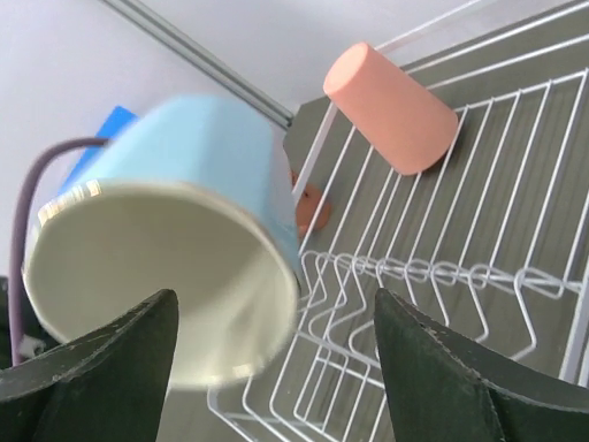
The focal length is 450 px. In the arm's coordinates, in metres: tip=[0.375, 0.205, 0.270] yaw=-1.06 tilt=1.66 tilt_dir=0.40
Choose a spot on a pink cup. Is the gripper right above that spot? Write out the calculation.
Pink cup: pixel (400, 117)
Going straight down, the gripper lands at: (276, 297)
Offset right in the image ≈ 0.006 m
Offset up in the image ≈ 0.308 m
Image right, in the arm's axes = (cos(yaw), sin(yaw)) = (cos(-1.06), sin(-1.06)) = (0.489, -0.872)
Image up, in the arm's axes = (-sin(yaw), cos(yaw)) = (0.872, 0.489)
Move = offset right * image right + offset up * image up = 0.006 * (0.489, -0.872) + 0.308 * (0.872, 0.489) = (0.272, 0.145) m
Target = tip + move = (0.375, 0.205) + (0.272, 0.145) = (0.647, 0.350) m
Distance to move = sqrt(0.272^2 + 0.145^2) = 0.308 m
Lined up (within 0.02 m)? 0.308 >= 0.02, so no
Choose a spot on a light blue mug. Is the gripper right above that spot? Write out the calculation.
Light blue mug: pixel (161, 229)
Going straight down, the gripper lands at: (276, 297)
Offset right in the image ≈ -0.025 m
Offset up in the image ≈ 0.028 m
Image right, in the arm's axes = (cos(yaw), sin(yaw)) = (cos(-1.06), sin(-1.06)) = (0.489, -0.872)
Image up, in the arm's axes = (-sin(yaw), cos(yaw)) = (0.872, 0.489)
Move = offset right * image right + offset up * image up = -0.025 * (0.489, -0.872) + 0.028 * (0.872, 0.489) = (0.012, 0.035) m
Target = tip + move = (0.375, 0.205) + (0.012, 0.035) = (0.387, 0.240) m
Distance to move = sqrt(0.012^2 + 0.035^2) = 0.037 m
Lined up (within 0.02 m)? 0.037 >= 0.02, so no
